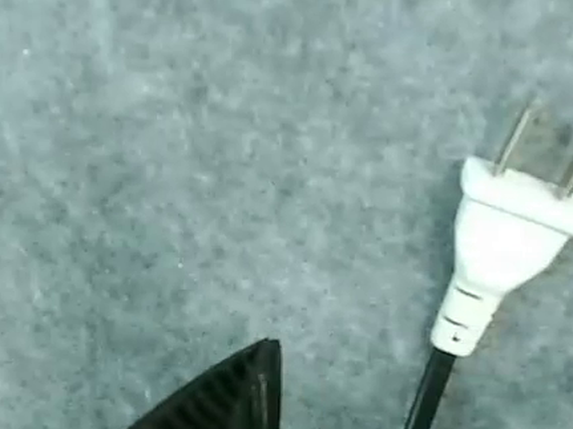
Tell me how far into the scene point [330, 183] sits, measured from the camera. 12.1 cm
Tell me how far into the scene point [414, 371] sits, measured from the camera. 13.0 cm
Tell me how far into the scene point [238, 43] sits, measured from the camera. 11.6 cm
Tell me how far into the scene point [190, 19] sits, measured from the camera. 11.7 cm
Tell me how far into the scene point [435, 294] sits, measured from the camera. 12.4 cm
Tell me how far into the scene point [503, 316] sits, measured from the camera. 12.2 cm
